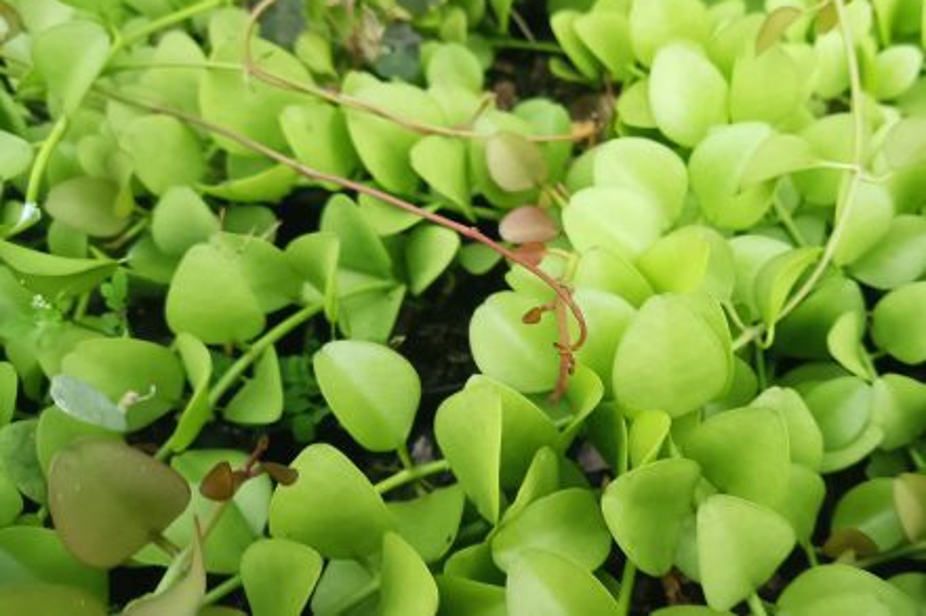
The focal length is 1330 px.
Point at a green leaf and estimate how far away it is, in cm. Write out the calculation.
Location: (110, 499)
Edge pixels: (49, 497), (188, 501)
Apparent size = sqrt((188 - 49)**2 + (501 - 497)**2) = 139 px
True size ~ 2.0 cm
Depth = focal length * true size / apparent size = 1330 * 2.0 / 139 = 19.1 cm
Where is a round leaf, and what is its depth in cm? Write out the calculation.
Location: (369, 392)
Edge pixels: (329, 343), (407, 440)
Apparent size = sqrt((407 - 329)**2 + (440 - 343)**2) = 124 px
True size ~ 2.1 cm
Depth = focal length * true size / apparent size = 1330 * 2.1 / 124 = 22.5 cm
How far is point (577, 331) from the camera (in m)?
0.230
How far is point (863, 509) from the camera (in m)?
0.234
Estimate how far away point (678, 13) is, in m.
0.296
